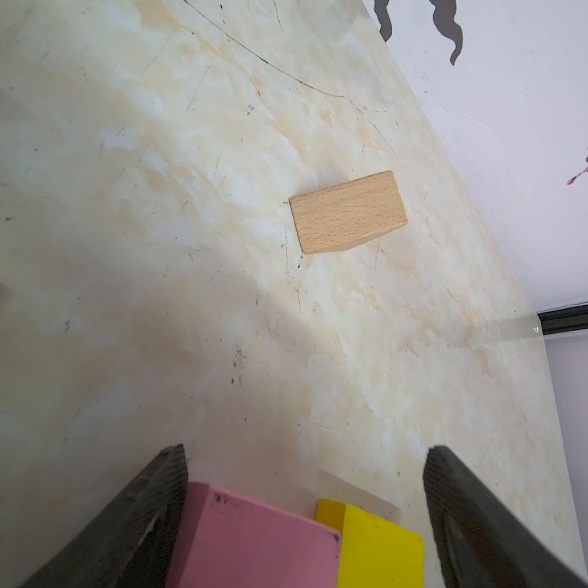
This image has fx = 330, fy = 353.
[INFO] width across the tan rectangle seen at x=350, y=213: 31 millimetres
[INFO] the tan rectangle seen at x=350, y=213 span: 56 millimetres
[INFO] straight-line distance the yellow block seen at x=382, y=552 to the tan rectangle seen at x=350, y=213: 141 millimetres
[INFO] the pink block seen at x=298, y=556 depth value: 102 millimetres
